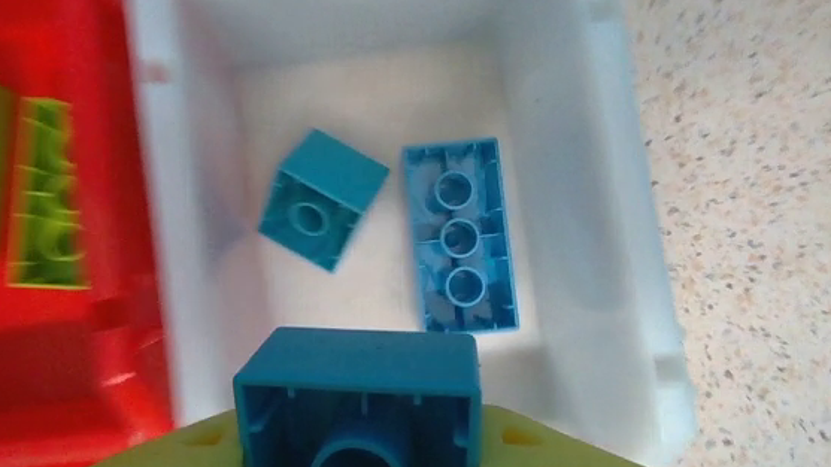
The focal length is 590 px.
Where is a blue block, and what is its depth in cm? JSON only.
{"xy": [358, 420], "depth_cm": 7.4}
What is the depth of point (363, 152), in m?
0.217
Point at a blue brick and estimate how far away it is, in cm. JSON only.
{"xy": [325, 187], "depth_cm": 18.6}
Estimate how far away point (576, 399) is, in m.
0.188
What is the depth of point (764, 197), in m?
0.218
